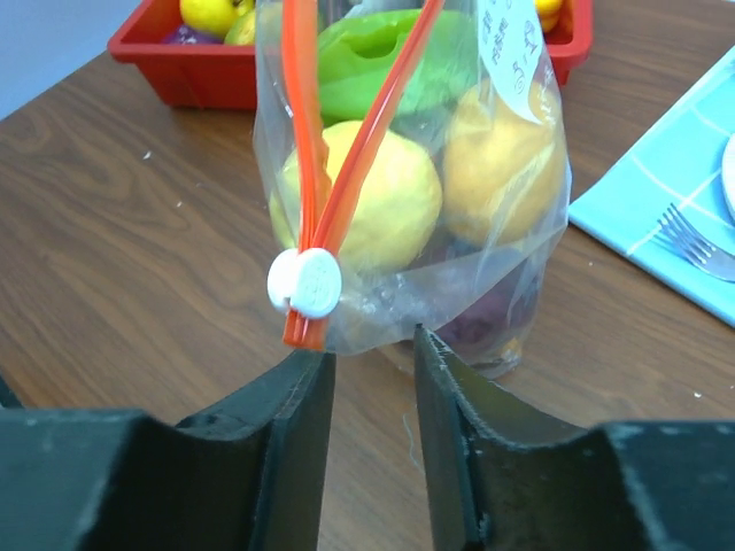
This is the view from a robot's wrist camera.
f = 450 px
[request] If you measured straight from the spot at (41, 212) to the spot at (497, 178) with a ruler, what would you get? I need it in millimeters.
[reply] 453 mm
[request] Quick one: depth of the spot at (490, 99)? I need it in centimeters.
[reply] 18.5 cm
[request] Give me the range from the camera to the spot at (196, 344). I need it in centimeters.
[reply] 33.8 cm
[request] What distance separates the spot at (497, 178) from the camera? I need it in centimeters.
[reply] 18.9 cm
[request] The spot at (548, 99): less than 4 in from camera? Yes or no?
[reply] no
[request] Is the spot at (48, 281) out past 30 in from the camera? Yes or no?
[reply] no
